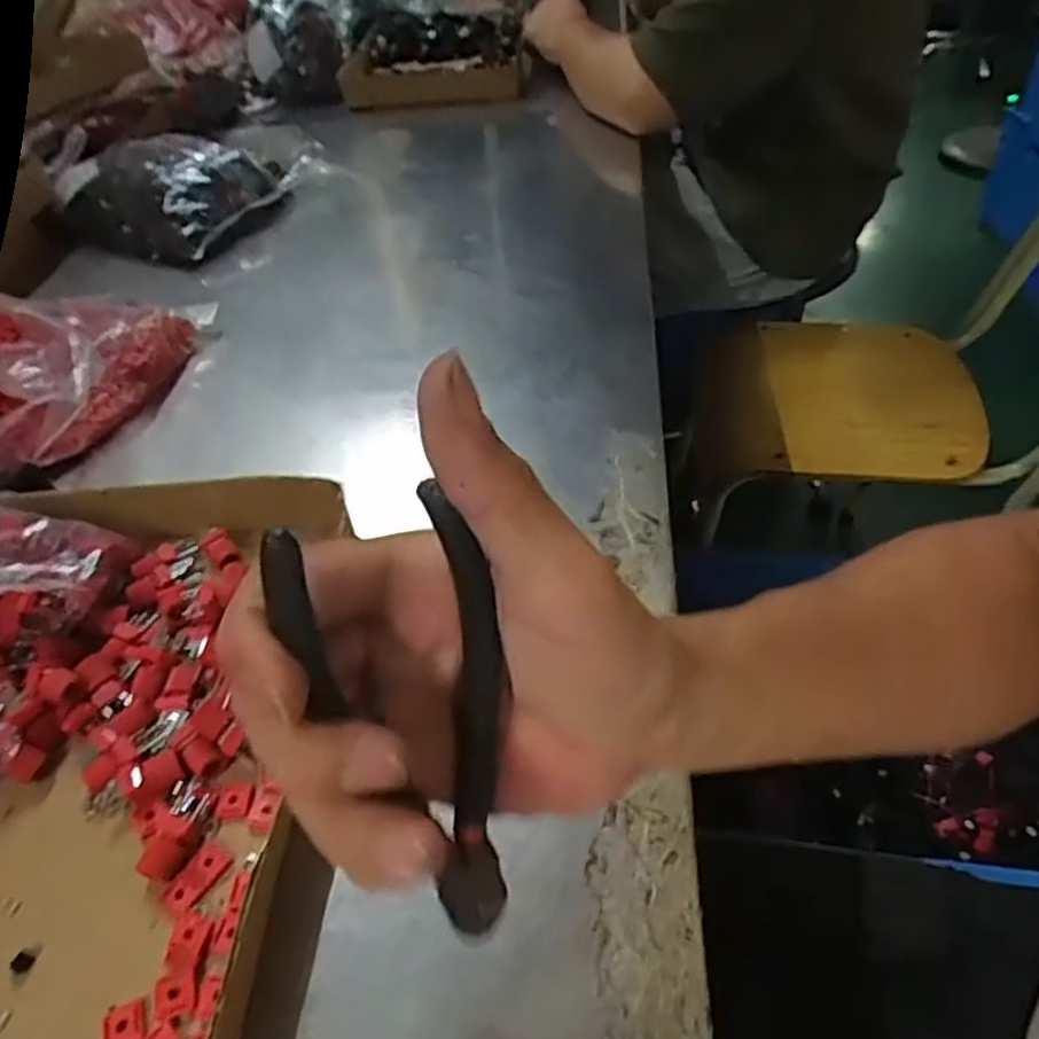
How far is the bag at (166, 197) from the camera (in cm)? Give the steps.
Edge pixels: (56, 181), (304, 165)
Physical size ≈ 23.8 cm
Size in pixels = √((304 − 56)² + (181 − 165)²) = 249 px
Focal length ≈ 760 px
Depth = focal length × physical size ÷ size in pixels = 760 × 23.8 ÷ 249 = 72.6 cm
